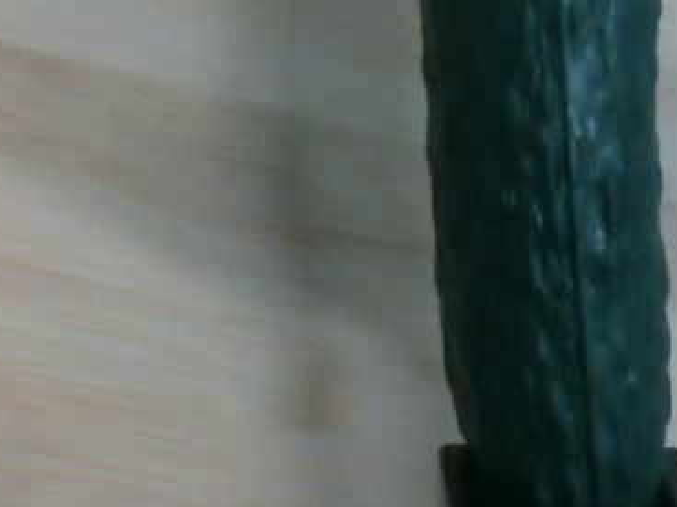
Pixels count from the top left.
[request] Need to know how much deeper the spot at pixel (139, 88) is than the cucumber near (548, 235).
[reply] The spot at pixel (139, 88) sits 10 cm further back.
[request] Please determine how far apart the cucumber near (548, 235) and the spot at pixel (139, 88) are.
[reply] Estimated: 13 cm.
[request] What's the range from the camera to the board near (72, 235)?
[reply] 25 cm from the camera.
